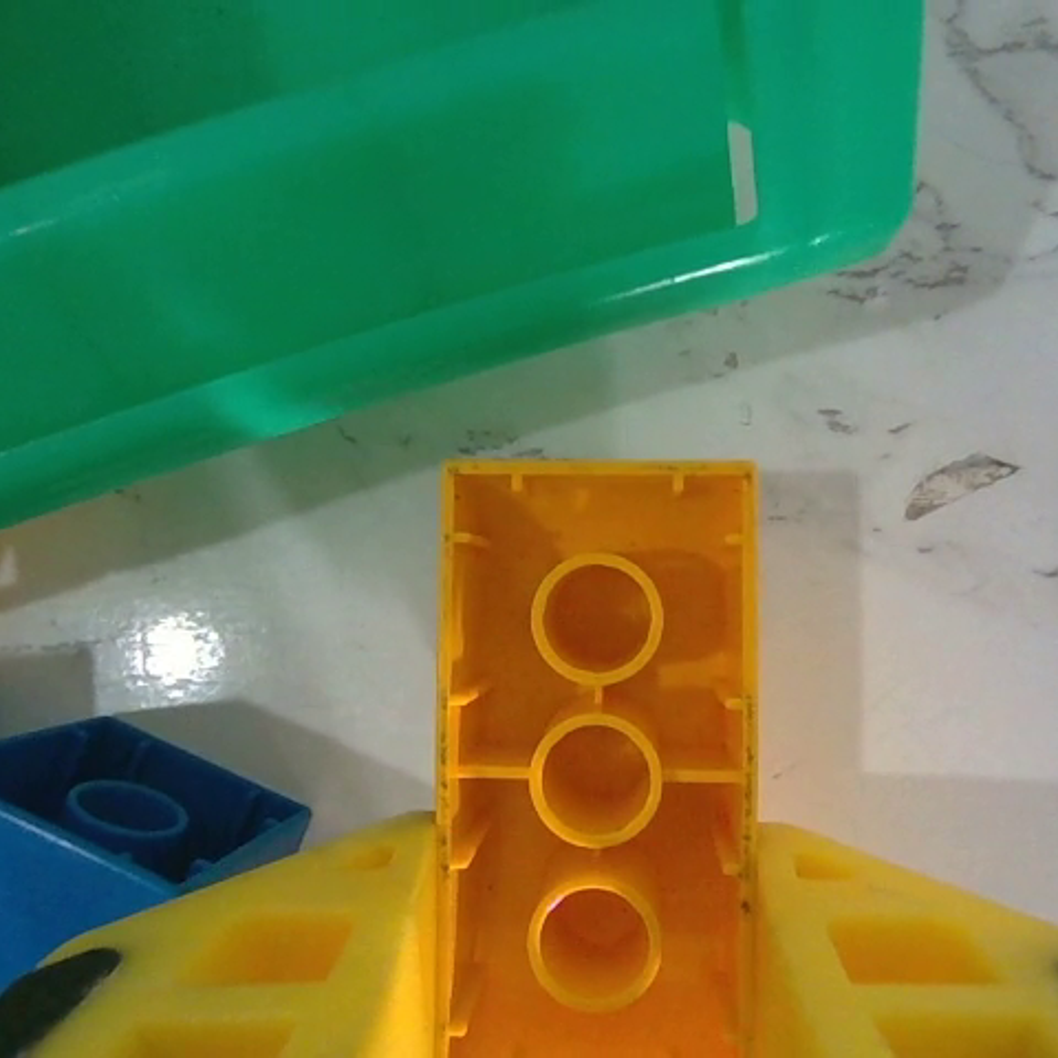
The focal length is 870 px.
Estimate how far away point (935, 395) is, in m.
0.11
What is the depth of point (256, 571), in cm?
11.5
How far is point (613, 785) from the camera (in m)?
0.09
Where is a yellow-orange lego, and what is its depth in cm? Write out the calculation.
Position in the image: (598, 649)
Edge pixels: (439, 760), (752, 760)
Apparent size = 752 − 439 = 313 px
True size ≈ 3.0 cm
Distance from the camera = focal length × true size ÷ apparent size = 870 × 3.0 ÷ 313 = 8.3 cm
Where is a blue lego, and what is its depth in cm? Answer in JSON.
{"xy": [29, 838], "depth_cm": 8.2}
